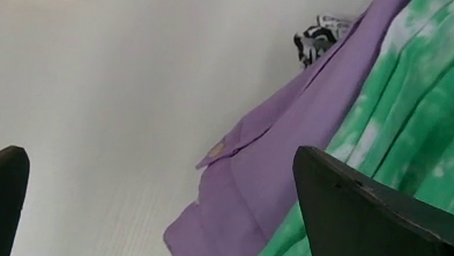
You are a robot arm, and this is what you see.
Question: distance gripper fingertips→the purple cloth @ 263,202? A rough figure will do. Use a full sentence.
Answer: Distance from the claw tips to the purple cloth @ 263,202 is estimated at 7 in.

